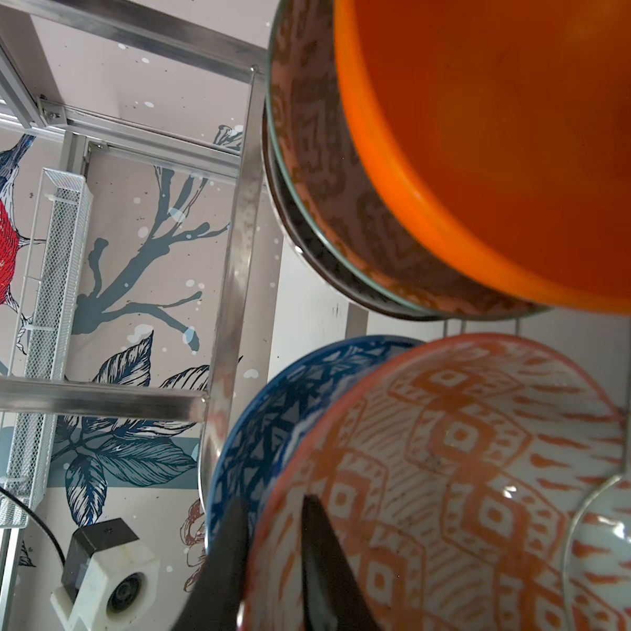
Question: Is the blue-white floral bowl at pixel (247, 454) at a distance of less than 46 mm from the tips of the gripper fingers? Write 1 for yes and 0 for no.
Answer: 1

